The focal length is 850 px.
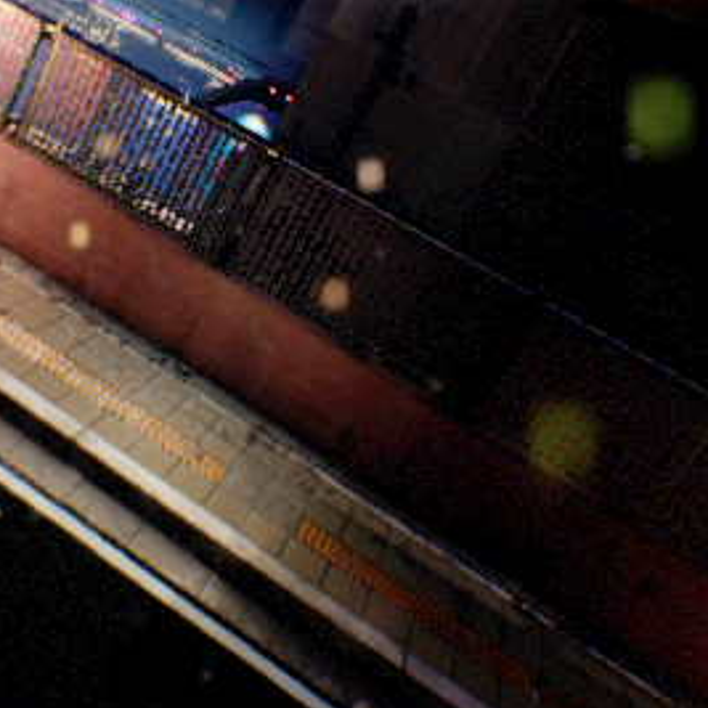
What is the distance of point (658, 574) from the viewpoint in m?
7.84

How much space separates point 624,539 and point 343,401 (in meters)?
2.49

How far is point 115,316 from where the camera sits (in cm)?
809

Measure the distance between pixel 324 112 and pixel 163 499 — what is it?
44.2ft

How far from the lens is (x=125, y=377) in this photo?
7391 mm

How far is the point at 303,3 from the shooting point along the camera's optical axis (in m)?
38.3

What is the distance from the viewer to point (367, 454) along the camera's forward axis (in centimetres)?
801

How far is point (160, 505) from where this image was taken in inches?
247

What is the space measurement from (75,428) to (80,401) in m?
0.38

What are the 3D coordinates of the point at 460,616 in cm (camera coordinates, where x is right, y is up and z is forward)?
(74, -194, 718)

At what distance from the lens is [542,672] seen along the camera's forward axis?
7.18 m

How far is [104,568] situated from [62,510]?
0.54 meters

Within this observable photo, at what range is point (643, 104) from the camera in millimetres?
8286

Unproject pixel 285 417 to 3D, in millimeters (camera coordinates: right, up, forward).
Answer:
(-677, -551, 8060)

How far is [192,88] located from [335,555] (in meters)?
26.6

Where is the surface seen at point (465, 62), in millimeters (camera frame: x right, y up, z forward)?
(2254, 6030, 17355)

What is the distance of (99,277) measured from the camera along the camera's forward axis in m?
8.01

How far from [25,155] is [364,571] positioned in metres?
4.89

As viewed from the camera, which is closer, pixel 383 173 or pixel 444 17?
pixel 383 173
